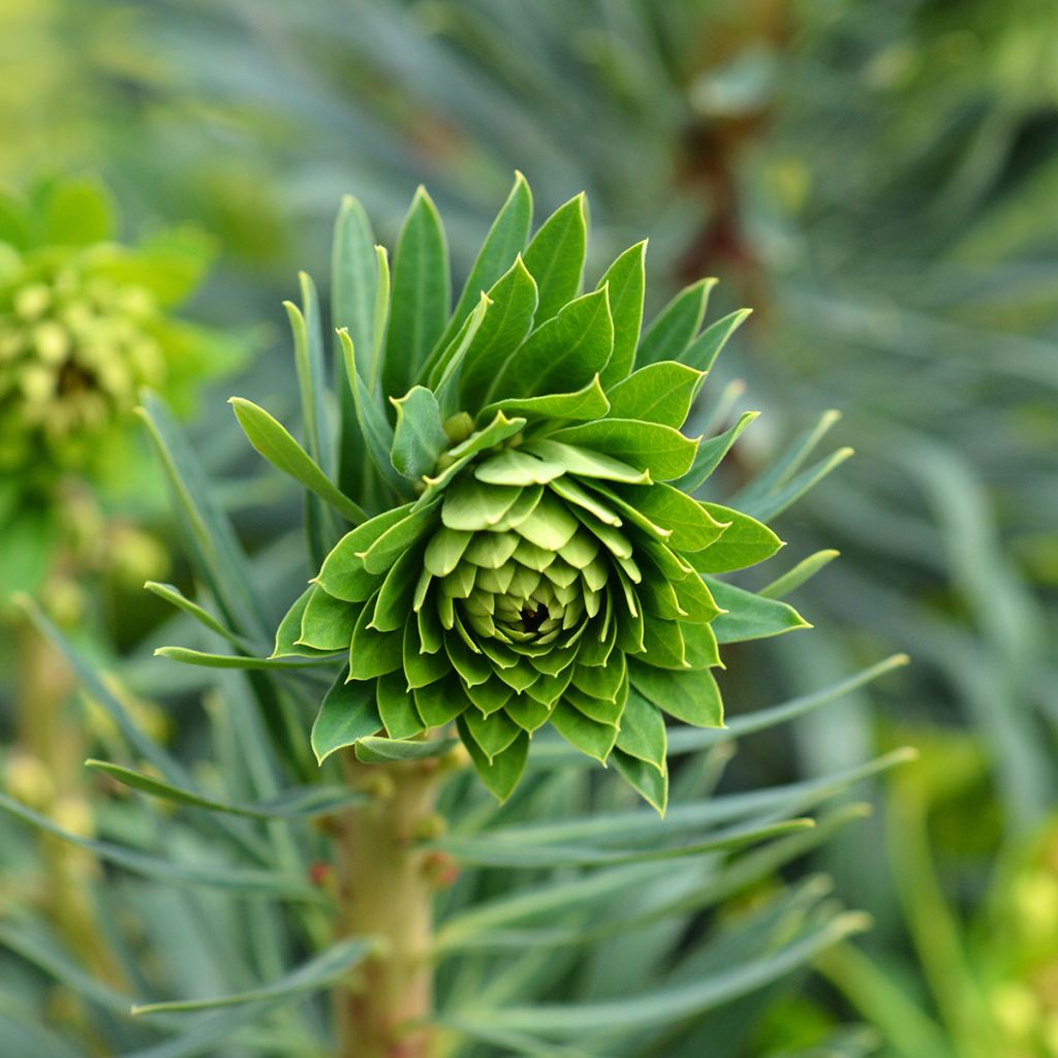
1. What's the distance to the narrow blue-green leaf at (675, 995) from the camera position, in mm? Roughly is fine.
roughly 258 millimetres
2. Roughly how far is the spiral leaf arrangement at (515, 503) from the pointed green leaf at (359, 325) in the actual scene, in mm? Roughly is fine.
roughly 35 millimetres
3. Give an estimate of the distance between the narrow blue-green leaf at (675, 995) and the spot at (430, 435). (Unit: mm) Roughly is fine.
roughly 96 millimetres
4. How far apart are the spot at (660, 502) and the spot at (644, 686) in real space, point to point, in mm? Roughly is fine.
roughly 22 millimetres
